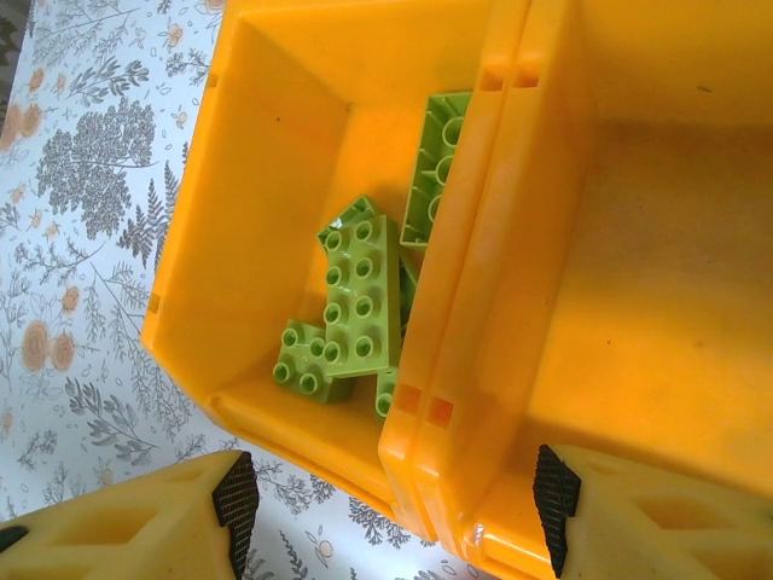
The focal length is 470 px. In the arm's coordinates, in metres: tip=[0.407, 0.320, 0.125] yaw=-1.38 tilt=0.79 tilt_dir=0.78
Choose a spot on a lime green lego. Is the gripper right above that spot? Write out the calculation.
Lime green lego: at (447, 109)
Going straight down, the gripper lands at: (457, 447)
Gap right in the picture ≈ -0.017 m
Gap up in the picture ≈ 0.128 m
Picture right, in the arm's axes = (cos(yaw), sin(yaw)) = (cos(-1.38), sin(-1.38)) = (0.190, -0.982)
Picture up, in the arm's axes = (-sin(yaw), cos(yaw)) = (0.982, 0.190)
Move = gap right × picture right + gap up × picture up = -0.017 × (0.190, -0.982) + 0.128 × (0.982, 0.190) = (0.122, 0.041) m
Goal = tip + move = (0.407, 0.320) + (0.122, 0.041) = (0.529, 0.361) m
Length of the move = √(0.122² + 0.041²) = 0.129 m
Lined up (within 0.02 m)? 0.129 ≥ 0.02, so no
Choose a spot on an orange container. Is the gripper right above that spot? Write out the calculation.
Orange container: at (594, 302)
Going straight down, the gripper lands at: (457, 447)
Gap right in the picture ≈ 0.030 m
Gap up in the picture ≈ 0.045 m
Picture right, in the arm's axes = (cos(yaw), sin(yaw)) = (cos(-1.38), sin(-1.38)) = (0.190, -0.982)
Picture up, in the arm's axes = (-sin(yaw), cos(yaw)) = (0.982, 0.190)
Move = gap right × picture right + gap up × picture up = 0.030 × (0.190, -0.982) + 0.045 × (0.982, 0.190) = (0.050, -0.021) m
Goal = tip + move = (0.407, 0.320) + (0.050, -0.021) = (0.457, 0.299) m
Length of the move = √(0.050² + (-0.021)²) = 0.054 m
Lined up (within 0.02 m)? 0.054 ≥ 0.02, so no
